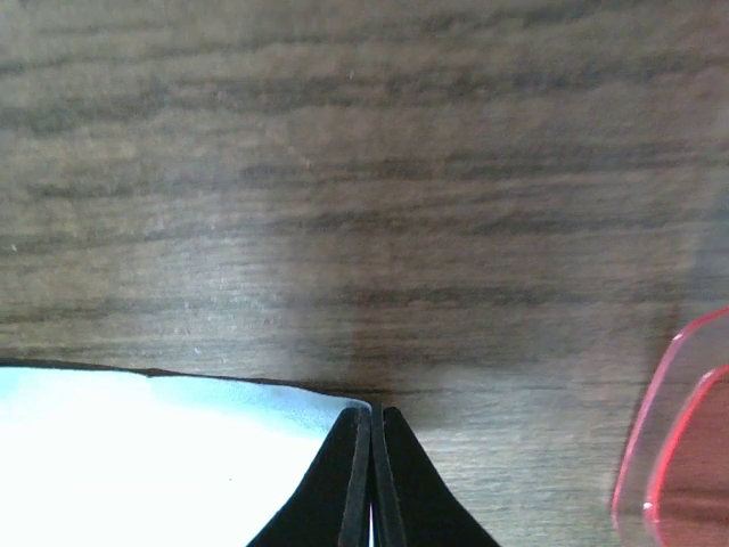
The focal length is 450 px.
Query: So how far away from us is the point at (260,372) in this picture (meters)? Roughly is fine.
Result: 0.10
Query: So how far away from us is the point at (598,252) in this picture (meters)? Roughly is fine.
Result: 0.08
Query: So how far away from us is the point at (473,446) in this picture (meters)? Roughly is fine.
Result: 0.10
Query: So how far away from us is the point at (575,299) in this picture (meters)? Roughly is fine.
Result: 0.08
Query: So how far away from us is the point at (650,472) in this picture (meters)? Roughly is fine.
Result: 0.10
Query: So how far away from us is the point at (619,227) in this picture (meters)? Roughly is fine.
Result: 0.08
